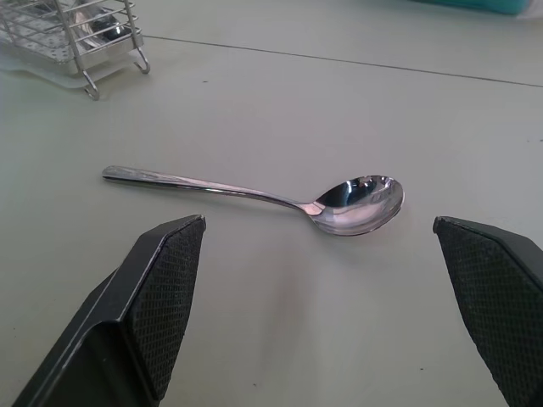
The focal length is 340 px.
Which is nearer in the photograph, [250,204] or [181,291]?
[181,291]

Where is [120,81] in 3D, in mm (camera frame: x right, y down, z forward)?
(-119, -99, 268)

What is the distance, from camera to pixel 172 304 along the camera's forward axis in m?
0.075

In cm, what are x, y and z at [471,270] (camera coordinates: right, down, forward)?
(5.1, 1.7, 8.3)

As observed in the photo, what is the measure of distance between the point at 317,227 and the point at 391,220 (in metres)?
0.038

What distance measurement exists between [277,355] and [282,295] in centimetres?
2.5

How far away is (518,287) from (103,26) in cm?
31.3

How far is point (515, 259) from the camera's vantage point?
68mm

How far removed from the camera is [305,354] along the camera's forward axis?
0.127 m

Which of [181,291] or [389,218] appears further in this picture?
[389,218]

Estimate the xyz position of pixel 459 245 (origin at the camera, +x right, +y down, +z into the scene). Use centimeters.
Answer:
(5.1, 1.1, 8.9)

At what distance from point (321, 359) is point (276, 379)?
19 millimetres

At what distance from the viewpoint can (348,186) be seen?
0.580 ft

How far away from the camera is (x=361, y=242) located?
0.161m

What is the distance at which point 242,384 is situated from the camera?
0.116 metres

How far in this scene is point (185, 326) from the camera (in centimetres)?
8.3

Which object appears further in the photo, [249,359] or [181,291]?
[249,359]

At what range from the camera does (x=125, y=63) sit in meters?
0.285

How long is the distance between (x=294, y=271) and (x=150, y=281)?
9.4 cm

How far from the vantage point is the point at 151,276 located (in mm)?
66

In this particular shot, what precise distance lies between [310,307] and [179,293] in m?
0.075

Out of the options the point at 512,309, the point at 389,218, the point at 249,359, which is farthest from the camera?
the point at 389,218

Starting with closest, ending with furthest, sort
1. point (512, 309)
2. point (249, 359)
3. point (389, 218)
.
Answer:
point (512, 309) < point (249, 359) < point (389, 218)
